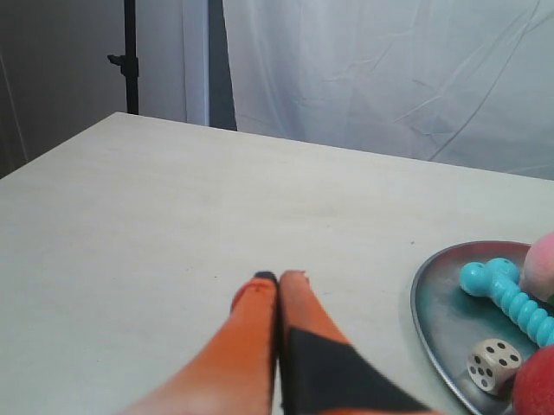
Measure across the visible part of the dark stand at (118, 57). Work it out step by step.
True size ≈ 5.7 cm
Opposite edges: (108, 58), (137, 57)
Size in the image = √((137 - 108)² + (58 - 57)²) = 29 px
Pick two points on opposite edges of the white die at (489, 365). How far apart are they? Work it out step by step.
True size ≈ 4.0 cm
Opposite edges: (475, 384), (507, 342)
Size in the image = √((507 - 475)² + (384 - 342)²) = 53 px
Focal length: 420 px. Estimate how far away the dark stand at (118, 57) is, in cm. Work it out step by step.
Distance = focal length × true size / size in the image = 420 × 5.7 / 29 = 82.6 cm
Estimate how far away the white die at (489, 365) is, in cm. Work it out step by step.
Distance = focal length × true size / size in the image = 420 × 4.0 / 53 = 31.7 cm
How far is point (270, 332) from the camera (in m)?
0.085
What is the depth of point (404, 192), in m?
0.589
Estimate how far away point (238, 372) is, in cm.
7.0
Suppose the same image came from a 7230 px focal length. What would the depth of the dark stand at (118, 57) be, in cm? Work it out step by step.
Distance = focal length × true size / size in the image = 7230 × 5.7 / 29 = 1421.1 cm
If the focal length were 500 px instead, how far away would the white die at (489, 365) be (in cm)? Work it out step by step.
Distance = focal length × true size / size in the image = 500 × 4.0 / 53 = 37.7 cm
